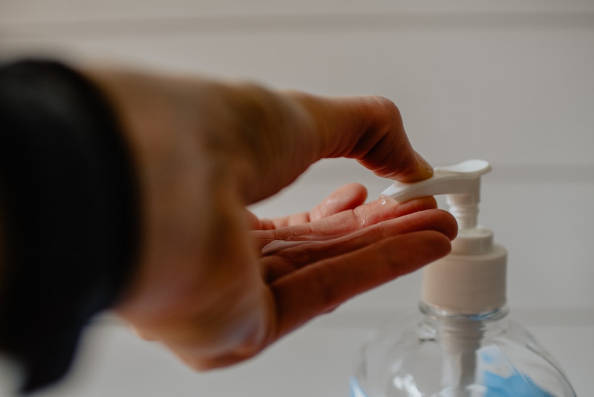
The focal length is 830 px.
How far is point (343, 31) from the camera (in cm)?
38.1
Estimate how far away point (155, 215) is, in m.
0.187
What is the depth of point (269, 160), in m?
0.222
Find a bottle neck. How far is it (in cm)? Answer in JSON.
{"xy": [460, 316], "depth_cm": 28.9}
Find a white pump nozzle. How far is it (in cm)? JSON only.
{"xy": [470, 247], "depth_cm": 27.5}
